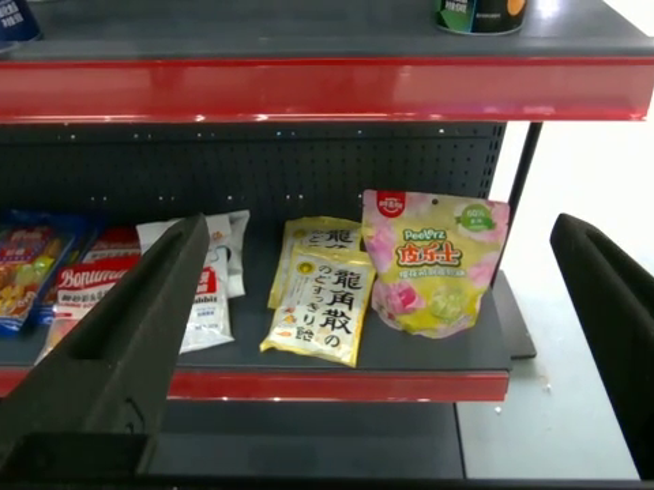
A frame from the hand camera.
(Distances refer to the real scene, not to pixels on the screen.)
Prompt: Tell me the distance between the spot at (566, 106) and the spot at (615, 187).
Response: 155.6 cm.

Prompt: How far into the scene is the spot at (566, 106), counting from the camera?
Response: 28.8 cm.

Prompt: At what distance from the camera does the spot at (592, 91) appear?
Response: 28.3 cm.

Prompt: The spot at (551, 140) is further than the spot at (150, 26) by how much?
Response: 141.5 cm.

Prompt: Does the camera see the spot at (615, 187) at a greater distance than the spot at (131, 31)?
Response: Yes.

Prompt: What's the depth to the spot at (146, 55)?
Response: 29.1 cm.

